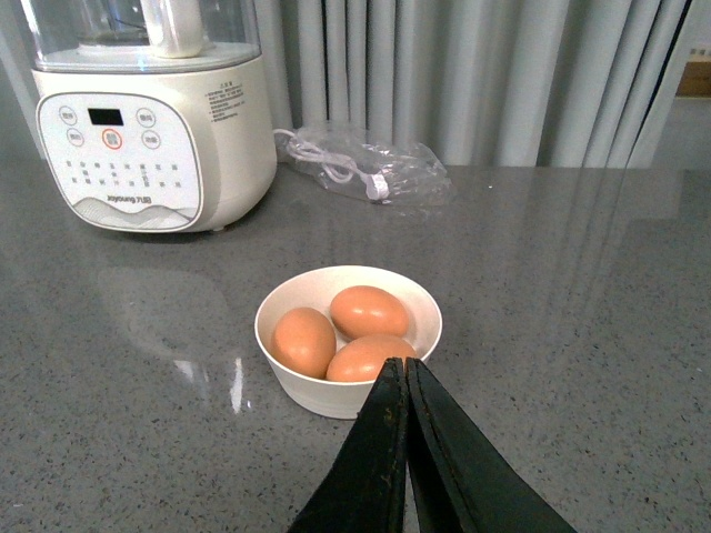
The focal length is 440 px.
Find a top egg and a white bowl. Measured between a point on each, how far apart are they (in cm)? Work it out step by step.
Top egg: pixel (363, 310), depth ≈ 30.4 cm
White bowl: pixel (312, 289), depth ≈ 32.6 cm
Difference in the image plane ≈ 4.0 cm
Depth difference = 32.6 - 30.4 = 2.2 cm
Straight-line distance = √(difference in the image plane² + depth difference²) = √(4.0² + 2.2²) = 4.6 cm
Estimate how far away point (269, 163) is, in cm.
52.0
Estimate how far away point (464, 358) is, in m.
0.320
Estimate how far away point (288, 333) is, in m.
0.279
